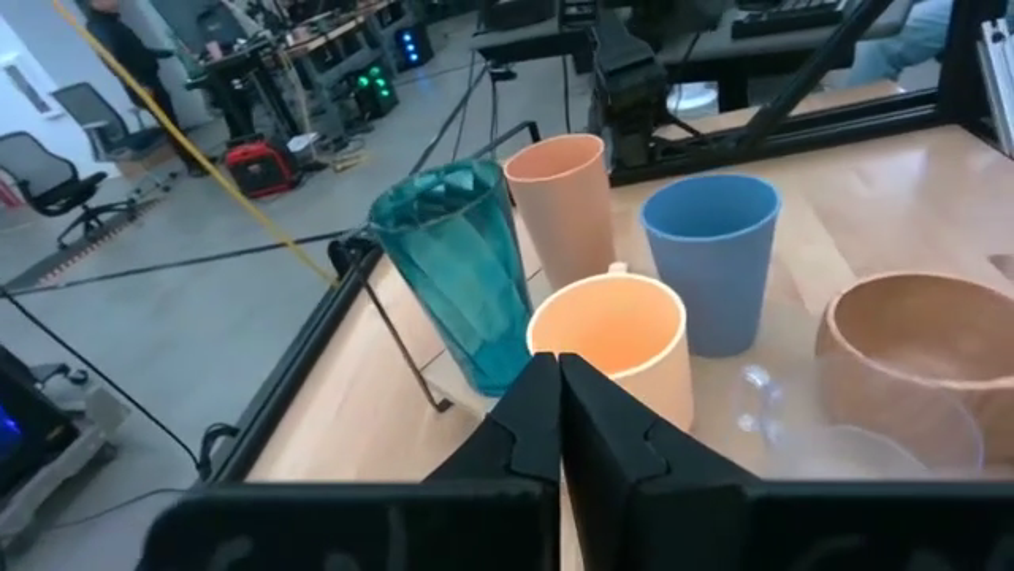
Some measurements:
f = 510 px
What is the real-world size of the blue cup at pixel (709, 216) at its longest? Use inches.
5 inches end to end.
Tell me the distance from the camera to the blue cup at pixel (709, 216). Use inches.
The depth is 14 inches.
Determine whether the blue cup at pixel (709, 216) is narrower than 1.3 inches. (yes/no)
No
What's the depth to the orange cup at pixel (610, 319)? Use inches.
Roughly 12 inches.
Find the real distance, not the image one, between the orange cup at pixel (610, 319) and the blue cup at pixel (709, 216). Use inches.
It comes to 4 inches.
